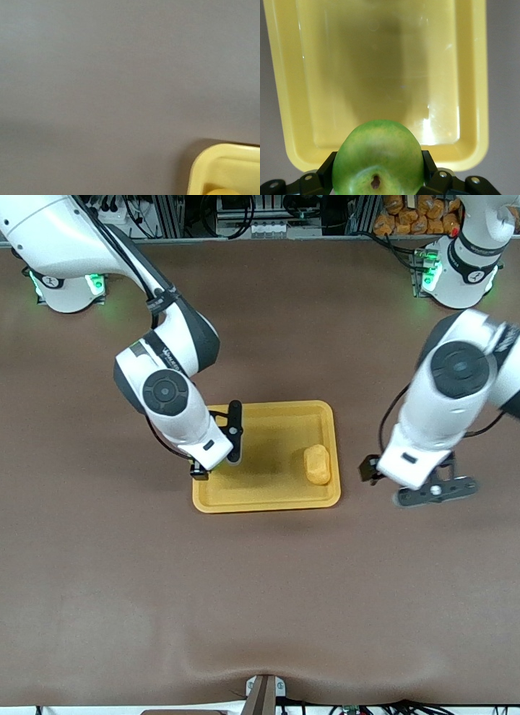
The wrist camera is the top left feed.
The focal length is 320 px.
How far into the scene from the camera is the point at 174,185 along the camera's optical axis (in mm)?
385

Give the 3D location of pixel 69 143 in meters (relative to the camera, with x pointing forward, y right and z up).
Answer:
(0.390, -0.073, -0.055)

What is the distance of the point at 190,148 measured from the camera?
0.380m

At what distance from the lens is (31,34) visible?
1.255ft

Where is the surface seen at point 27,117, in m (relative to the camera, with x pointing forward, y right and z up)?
(0.391, -0.125, -0.024)

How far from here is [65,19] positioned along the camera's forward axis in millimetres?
378

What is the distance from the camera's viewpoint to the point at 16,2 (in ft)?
1.249

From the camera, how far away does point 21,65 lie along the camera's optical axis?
1.267 feet

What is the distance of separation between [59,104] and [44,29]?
90 mm

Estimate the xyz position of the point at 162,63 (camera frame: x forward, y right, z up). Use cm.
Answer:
(37.5, 3.8, 3.9)

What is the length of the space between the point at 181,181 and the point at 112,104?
124 mm

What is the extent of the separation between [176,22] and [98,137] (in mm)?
162

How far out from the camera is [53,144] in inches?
15.41

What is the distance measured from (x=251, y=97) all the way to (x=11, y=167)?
30.2 centimetres

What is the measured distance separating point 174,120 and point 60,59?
0.153 m

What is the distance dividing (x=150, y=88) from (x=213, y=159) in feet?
0.369

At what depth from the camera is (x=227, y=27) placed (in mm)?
367

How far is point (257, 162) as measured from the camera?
14.76 inches
